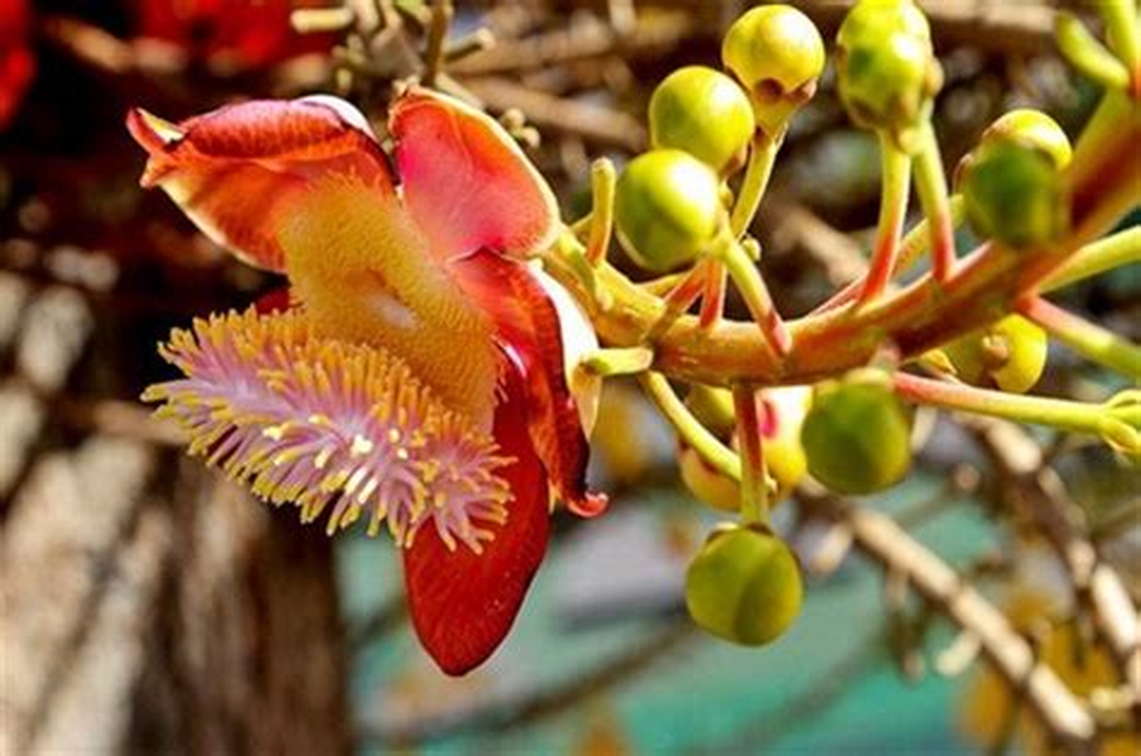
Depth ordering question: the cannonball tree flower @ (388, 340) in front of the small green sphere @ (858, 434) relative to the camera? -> nope
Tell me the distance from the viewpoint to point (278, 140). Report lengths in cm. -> From where the picture was taken, point (278, 140) is about 53 cm away.
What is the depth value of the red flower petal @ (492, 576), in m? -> Along the camera's viewing axis, the red flower petal @ (492, 576) is 0.52 m out.
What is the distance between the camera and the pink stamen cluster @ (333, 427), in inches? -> The distance from the camera to the pink stamen cluster @ (333, 427) is 20 in.
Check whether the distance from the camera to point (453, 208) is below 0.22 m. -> nope
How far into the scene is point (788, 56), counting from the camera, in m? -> Measured from the camera, point (788, 56) is 0.51 m away.
